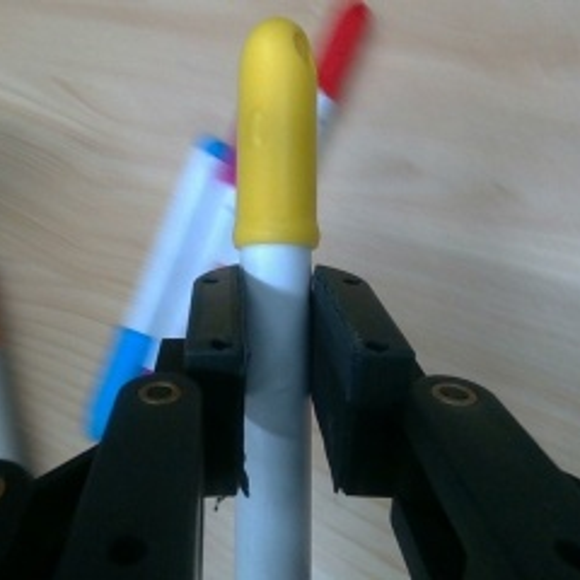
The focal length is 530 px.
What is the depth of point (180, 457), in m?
0.060
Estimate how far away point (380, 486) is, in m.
0.080
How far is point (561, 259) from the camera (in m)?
0.187
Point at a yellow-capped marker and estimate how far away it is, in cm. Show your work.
Location: (276, 131)
Endpoints: (238, 132), (315, 132)
Span in pixels = 315 - 238 = 77 px
True span ~ 1.5 cm
Distance from the camera = focal length * true span / span in pixels = 530 * 1.5 / 77 = 10.3 cm
